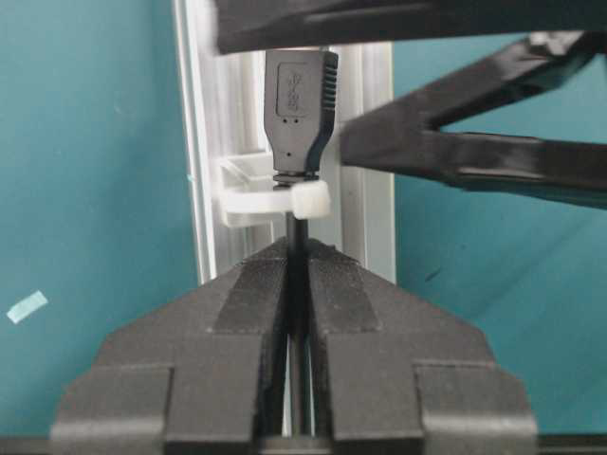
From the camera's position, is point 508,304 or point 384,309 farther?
point 508,304

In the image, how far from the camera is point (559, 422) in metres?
0.272

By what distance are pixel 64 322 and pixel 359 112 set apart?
0.375 ft

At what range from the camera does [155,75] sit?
18.7 centimetres

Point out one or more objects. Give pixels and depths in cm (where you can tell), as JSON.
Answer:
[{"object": "lowest ring", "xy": [276, 199]}, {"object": "plug", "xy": [302, 85], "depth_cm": 14.2}]

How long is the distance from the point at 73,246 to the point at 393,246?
0.328ft

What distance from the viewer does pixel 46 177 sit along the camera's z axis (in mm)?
183

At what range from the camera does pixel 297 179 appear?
14.9 centimetres

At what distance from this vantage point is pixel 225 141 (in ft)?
0.580

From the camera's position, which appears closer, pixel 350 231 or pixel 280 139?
pixel 280 139

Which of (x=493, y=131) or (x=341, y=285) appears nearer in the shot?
(x=341, y=285)

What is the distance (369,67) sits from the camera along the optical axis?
0.642 feet

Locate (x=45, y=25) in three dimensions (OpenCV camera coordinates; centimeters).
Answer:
(-7.2, -6.0, 17.4)

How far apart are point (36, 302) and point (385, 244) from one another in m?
0.110

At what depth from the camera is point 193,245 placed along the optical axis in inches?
7.94

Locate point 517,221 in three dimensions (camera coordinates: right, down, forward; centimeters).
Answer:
(8.5, -0.6, 24.1)

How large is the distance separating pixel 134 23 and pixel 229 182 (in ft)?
0.184

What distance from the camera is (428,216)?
8.98 inches
